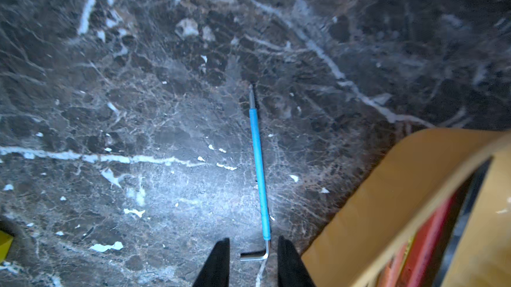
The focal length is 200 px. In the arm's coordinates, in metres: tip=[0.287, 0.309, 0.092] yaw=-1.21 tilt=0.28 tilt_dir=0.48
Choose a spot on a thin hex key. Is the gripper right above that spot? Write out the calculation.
Thin hex key: at (258, 168)
Going straight down, the gripper lands at: (255, 179)
Offset right in the picture ≈ 0.004 m
Offset up in the picture ≈ 0.009 m
Picture right, in the arm's axes = (cos(yaw), sin(yaw)) = (cos(-1.21), sin(-1.21)) = (0.353, -0.936)
Picture up, in the arm's axes = (-sin(yaw), cos(yaw)) = (0.936, 0.353)
Move = offset right · picture right + offset up · picture up = 0.004 · (0.353, -0.936) + 0.009 · (0.936, 0.353) = (0.010, -0.001) m
Target = tip + move = (0.287, 0.309) + (0.010, -0.001) = (0.297, 0.308) m
Distance to move = √(0.010² + (-0.001)²) = 0.010 m
Lined up (within 0.02 m)? 0.010 < 0.02, so yes
